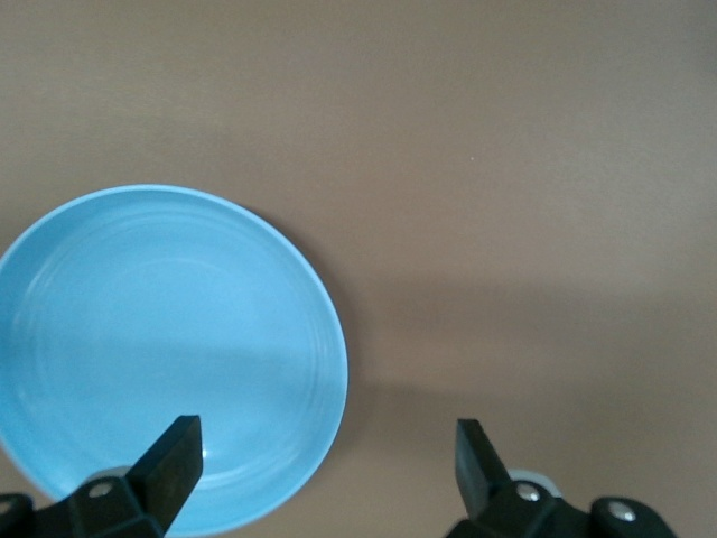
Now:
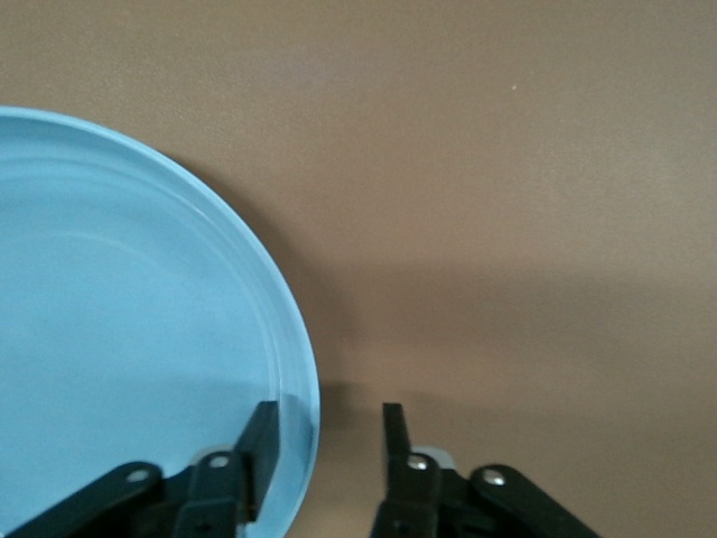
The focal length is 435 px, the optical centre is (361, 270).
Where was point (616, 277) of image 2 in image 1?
[548, 287]
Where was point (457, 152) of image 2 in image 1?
[438, 204]
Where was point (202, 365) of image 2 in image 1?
[265, 348]
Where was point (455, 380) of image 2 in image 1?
[439, 358]
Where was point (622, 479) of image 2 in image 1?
[559, 430]
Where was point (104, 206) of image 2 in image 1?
[203, 241]
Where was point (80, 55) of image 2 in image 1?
[190, 144]
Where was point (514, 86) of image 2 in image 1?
[475, 161]
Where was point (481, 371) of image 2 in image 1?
[456, 352]
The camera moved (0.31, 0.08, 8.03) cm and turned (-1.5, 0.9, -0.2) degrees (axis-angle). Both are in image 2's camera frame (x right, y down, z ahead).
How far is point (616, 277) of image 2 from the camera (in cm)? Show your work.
Same point in image 1: (548, 287)
Lens distortion: small
With the camera's turn undone = (548, 287) rotated by (1.5, -0.9, 0.2) degrees = (540, 276)
Shift in x = 540 - 616 = -76 px
Pixels from centre = 540 - 361 = 179 px
Depth = (focal length * move right - pixels from centre * move ahead) / shift = (435 * 0.31 - 179 * 8.03) / (-76) = (134.85 - 1437.37) / (-76) = -1302.52 / (-76) = 17.1 cm
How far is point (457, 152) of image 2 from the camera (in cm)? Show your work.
Same point in image 1: (438, 204)
Lens distortion: small
With the camera's turn undone = (438, 204) rotated by (1.5, -0.9, 0.2) degrees = (432, 193)
Shift in y = 193 - 152 = 41 px
Pixels from centre = 193 - 270 = -77 px
Depth = (focal length * move down - pixels from centre * move ahead) / shift = (435 * 0.08 - (-77) * 8.03) / 41 = (34.8 - (-618.31)) / 41 = 653.11 / 41 = 15.9 cm
